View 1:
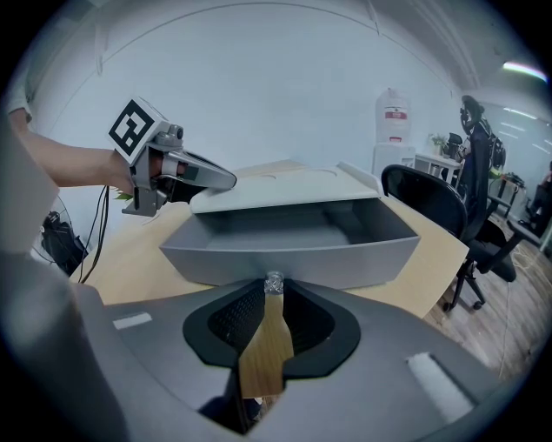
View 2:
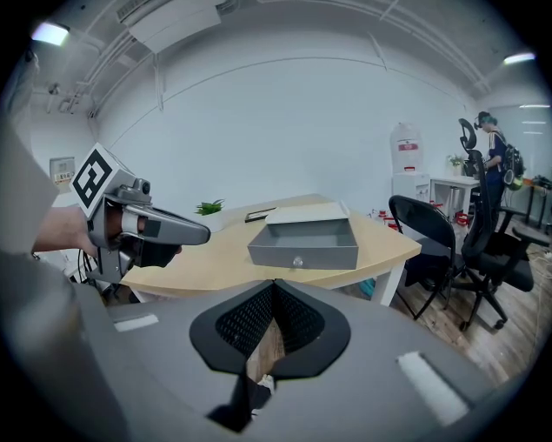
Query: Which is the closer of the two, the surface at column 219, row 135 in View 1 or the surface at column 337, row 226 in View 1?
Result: The surface at column 337, row 226 in View 1 is closer.
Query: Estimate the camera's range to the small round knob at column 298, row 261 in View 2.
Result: Estimated at 262 millimetres.
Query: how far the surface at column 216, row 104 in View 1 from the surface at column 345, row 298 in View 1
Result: Around 1040 millimetres, point to point.
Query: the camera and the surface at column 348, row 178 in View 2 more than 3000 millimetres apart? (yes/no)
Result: No
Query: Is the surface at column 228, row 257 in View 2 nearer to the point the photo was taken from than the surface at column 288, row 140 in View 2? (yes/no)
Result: Yes
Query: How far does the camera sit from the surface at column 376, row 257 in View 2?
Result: Estimated at 245 millimetres.
